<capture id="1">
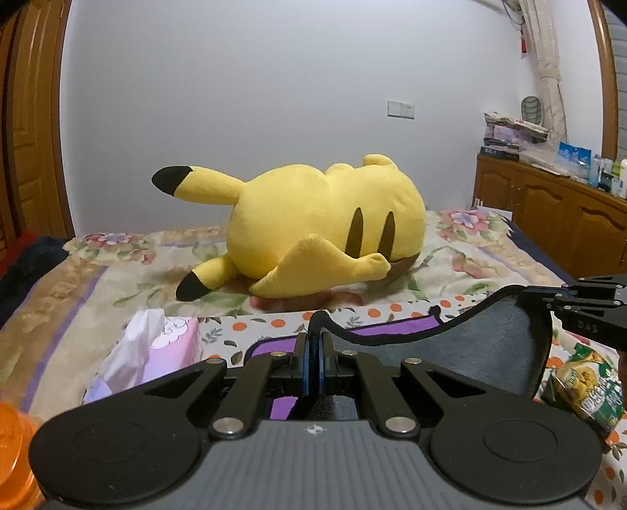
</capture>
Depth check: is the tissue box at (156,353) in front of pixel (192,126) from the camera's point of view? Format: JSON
{"answer": true}
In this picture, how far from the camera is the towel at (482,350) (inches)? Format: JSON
{"answer_in": 8.1}
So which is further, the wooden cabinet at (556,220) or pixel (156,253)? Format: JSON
{"answer": "wooden cabinet at (556,220)"}
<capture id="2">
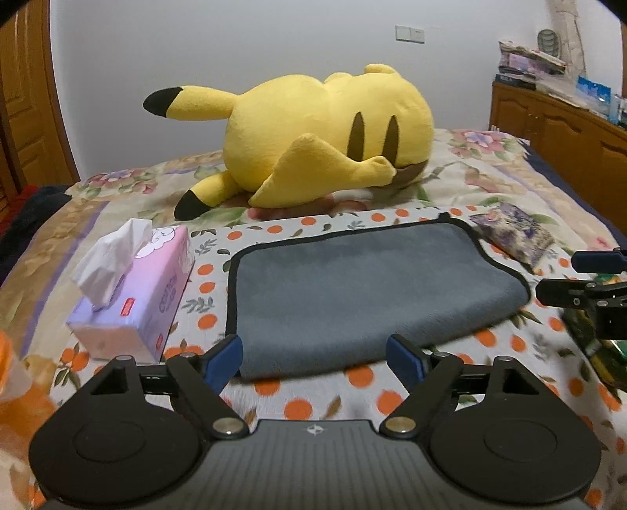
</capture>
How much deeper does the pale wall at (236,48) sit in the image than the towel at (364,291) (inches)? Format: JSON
{"answer_in": 31.4}
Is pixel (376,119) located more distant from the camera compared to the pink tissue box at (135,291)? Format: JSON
{"answer": true}
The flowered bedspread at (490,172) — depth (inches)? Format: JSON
{"answer_in": 24.1}
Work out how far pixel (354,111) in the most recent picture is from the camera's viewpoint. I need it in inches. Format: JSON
{"answer_in": 17.1}
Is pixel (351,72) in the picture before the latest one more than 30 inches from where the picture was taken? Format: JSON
{"answer": true}
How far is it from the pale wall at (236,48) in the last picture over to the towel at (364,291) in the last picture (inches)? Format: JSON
{"answer_in": 56.7}
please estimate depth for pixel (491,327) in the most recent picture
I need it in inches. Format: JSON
{"answer_in": 9.8}
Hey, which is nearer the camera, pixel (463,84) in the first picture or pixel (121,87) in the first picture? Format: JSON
{"answer": "pixel (121,87) in the first picture"}
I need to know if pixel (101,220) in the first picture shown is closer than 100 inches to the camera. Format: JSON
{"answer": true}
